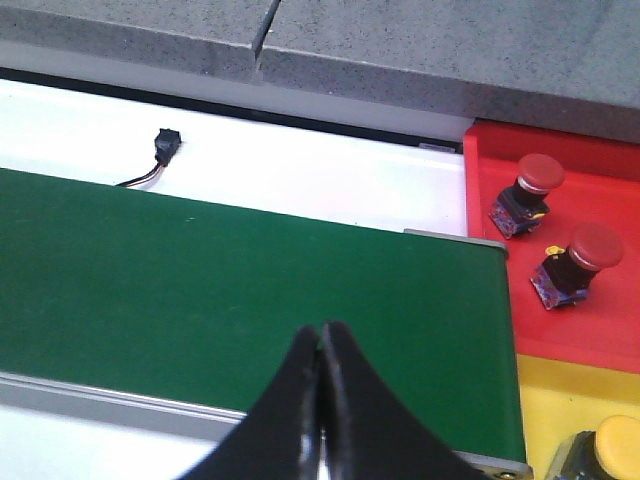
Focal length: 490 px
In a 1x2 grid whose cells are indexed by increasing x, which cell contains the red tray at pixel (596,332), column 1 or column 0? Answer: column 1
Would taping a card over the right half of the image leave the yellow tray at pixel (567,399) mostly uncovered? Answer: no
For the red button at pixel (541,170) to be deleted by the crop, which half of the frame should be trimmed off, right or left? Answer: right
